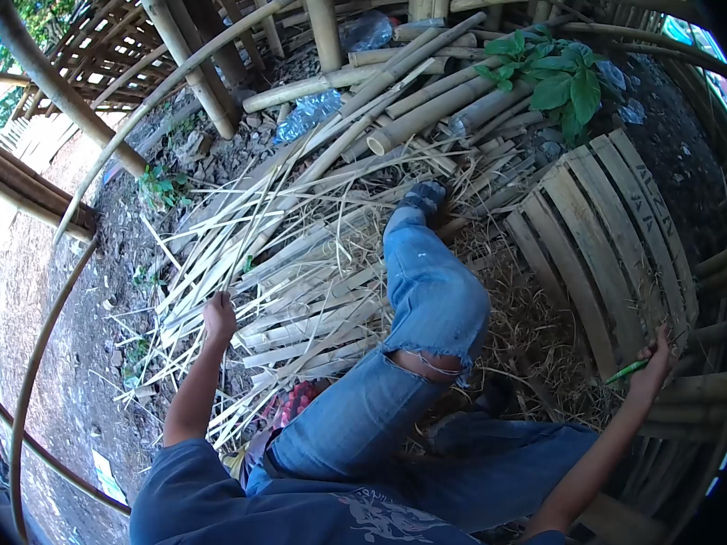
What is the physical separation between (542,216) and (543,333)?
0.305 meters

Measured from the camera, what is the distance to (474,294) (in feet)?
1.034

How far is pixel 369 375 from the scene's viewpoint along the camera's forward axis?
333mm

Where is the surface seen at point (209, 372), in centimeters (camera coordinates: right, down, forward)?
(-27.8, 18.7, 43.2)

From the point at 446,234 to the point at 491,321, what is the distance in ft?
0.968

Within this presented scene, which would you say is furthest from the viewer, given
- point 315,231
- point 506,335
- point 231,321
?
point 315,231

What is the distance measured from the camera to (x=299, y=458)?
1.102ft

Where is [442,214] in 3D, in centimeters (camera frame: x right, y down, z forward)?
(23.0, -16.5, 77.4)

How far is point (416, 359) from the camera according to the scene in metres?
0.312

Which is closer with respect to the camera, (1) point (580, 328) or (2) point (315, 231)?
(1) point (580, 328)

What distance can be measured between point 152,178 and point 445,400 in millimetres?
1158

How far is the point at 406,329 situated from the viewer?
1.119 feet

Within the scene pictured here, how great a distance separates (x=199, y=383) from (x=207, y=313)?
197mm

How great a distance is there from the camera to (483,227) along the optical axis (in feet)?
2.572

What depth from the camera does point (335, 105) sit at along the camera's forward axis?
0.914 meters

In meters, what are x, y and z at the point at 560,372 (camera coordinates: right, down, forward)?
(0.546, 0.279, 0.591)

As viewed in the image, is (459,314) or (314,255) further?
(314,255)

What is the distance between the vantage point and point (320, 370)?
73.3 cm

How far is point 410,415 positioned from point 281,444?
211mm

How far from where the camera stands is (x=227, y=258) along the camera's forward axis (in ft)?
2.849

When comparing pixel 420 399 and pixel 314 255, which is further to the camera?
pixel 314 255

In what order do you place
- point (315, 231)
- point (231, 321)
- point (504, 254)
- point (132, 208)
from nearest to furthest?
1. point (231, 321)
2. point (504, 254)
3. point (315, 231)
4. point (132, 208)

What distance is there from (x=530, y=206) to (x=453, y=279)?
1.470ft
